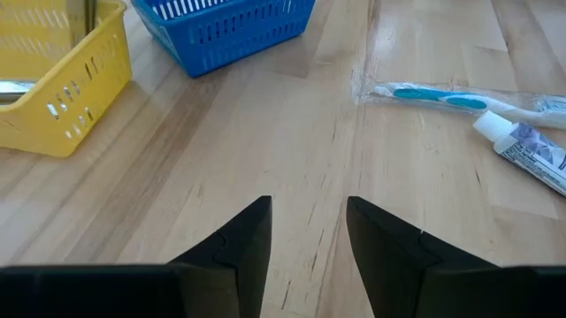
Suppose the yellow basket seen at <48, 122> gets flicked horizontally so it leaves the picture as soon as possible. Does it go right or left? Left
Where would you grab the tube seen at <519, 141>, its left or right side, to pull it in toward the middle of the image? Left
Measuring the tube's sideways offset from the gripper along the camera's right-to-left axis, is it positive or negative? Negative
